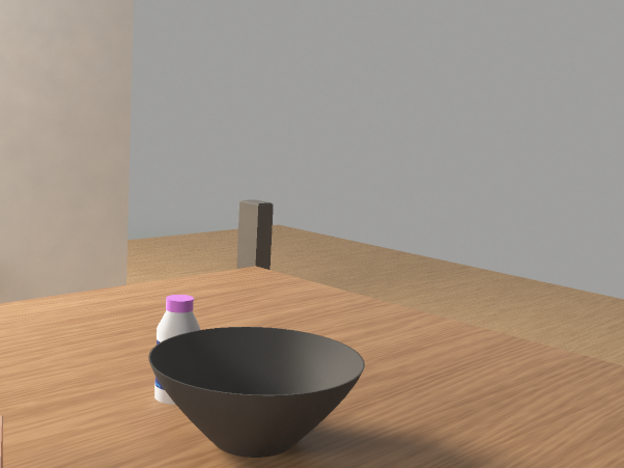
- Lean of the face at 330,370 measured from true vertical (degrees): 35
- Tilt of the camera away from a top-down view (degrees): 80
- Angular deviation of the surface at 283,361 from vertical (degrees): 36
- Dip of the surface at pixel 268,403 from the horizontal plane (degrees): 65
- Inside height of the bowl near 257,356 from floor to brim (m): 0.083
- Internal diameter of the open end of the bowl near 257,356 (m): 0.208
